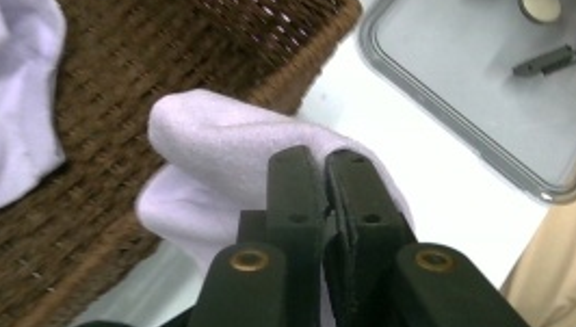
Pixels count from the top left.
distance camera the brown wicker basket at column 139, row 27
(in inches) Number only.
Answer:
12.1
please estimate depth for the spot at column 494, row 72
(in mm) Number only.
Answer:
365
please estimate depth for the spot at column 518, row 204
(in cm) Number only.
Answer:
34.0
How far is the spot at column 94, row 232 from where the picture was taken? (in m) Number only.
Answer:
0.266
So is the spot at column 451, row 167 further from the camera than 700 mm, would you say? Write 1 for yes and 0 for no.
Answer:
0
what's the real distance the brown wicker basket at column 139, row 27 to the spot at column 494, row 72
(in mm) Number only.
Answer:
265
